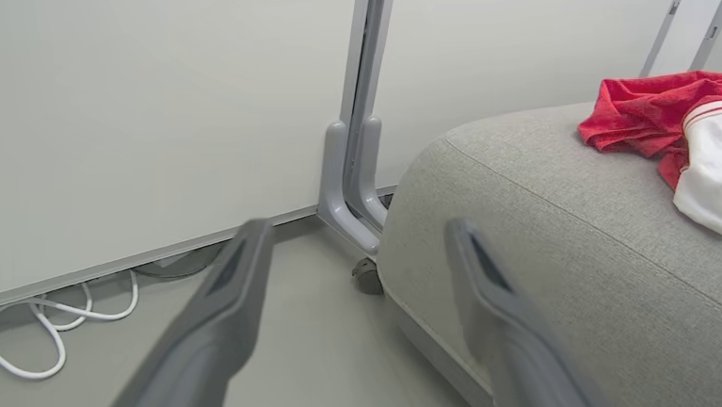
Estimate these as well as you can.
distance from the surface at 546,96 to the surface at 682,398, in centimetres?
roughly 94.8cm
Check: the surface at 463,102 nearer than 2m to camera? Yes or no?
yes
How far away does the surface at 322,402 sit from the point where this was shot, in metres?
Estimated at 0.600m.
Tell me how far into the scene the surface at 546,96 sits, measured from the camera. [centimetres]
115.0cm, roughly.
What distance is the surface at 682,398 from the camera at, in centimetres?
Its depth is about 33.1cm.
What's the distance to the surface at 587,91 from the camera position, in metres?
I'd say 1.270m.
